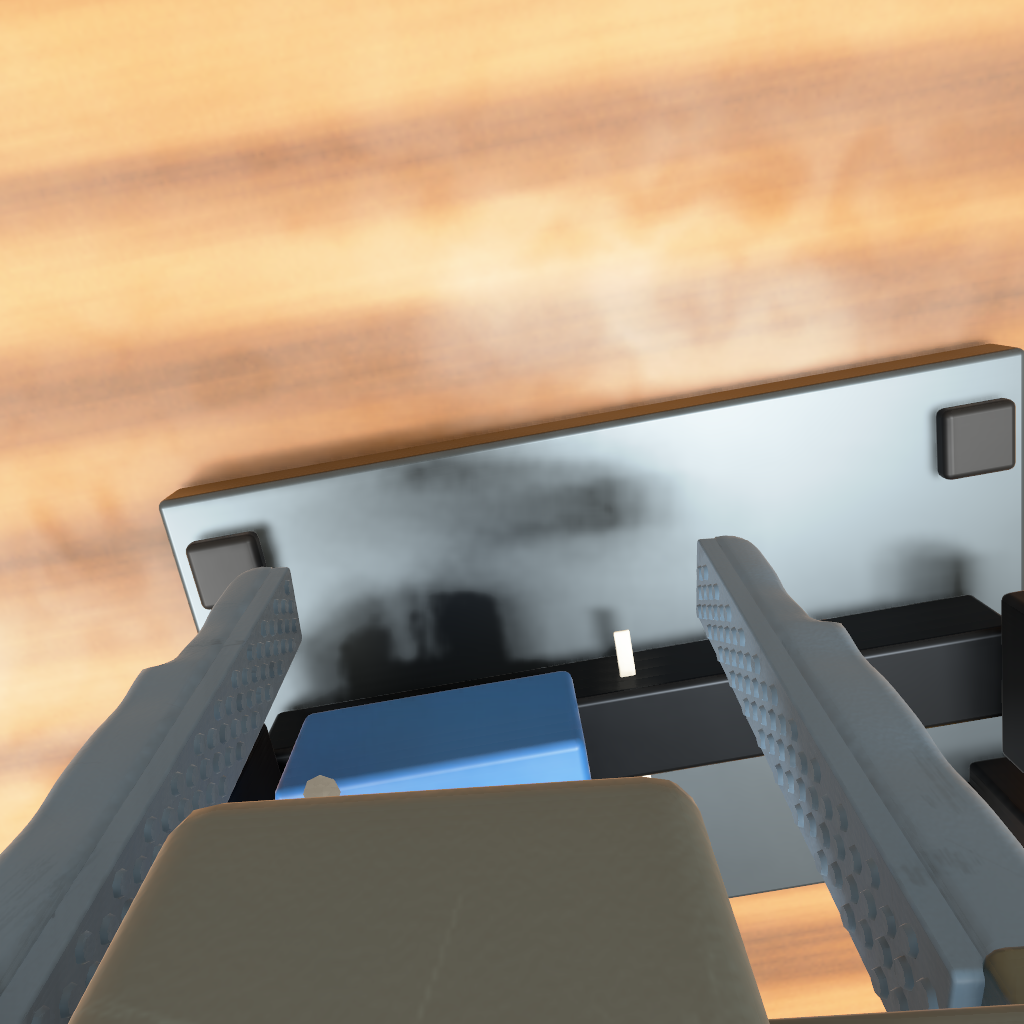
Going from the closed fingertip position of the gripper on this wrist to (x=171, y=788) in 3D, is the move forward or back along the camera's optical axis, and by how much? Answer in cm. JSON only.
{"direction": "back", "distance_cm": 6.2}

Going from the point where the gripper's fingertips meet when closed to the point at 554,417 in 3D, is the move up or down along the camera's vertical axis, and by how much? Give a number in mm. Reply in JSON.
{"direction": "up", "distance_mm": 41}

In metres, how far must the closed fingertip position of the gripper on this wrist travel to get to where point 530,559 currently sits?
0.047

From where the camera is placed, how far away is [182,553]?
212 mm

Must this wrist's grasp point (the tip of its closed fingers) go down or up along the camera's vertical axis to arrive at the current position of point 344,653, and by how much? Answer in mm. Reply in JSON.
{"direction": "down", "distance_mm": 22}

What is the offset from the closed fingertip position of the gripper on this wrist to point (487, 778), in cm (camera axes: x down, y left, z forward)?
(3.4, 0.1, -1.2)

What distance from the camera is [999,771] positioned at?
0.228 metres

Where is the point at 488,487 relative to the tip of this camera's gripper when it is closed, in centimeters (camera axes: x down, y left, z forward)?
(-2.2, 0.3, 4.1)

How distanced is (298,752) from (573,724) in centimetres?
5.6

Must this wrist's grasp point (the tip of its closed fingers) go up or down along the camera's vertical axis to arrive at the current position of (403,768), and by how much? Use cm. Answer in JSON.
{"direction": "down", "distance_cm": 3.3}

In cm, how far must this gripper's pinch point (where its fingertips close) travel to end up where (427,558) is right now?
5.0

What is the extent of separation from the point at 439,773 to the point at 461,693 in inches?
1.04

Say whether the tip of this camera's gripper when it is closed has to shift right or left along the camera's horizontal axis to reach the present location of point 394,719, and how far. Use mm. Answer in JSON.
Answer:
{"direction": "left", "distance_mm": 21}

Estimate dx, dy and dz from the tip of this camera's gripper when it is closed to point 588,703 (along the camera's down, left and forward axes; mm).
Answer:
(31, -22, 34)

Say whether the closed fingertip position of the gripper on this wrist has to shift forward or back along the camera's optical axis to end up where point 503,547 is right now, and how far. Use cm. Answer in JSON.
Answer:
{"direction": "forward", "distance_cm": 4.5}

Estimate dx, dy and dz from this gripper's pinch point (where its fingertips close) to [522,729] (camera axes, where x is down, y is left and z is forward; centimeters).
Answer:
(2.7, -0.5, -0.7)

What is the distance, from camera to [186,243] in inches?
8.05

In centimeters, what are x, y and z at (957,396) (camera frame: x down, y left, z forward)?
(-2.9, -11.1, 20.5)

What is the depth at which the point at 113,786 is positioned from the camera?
0.333ft
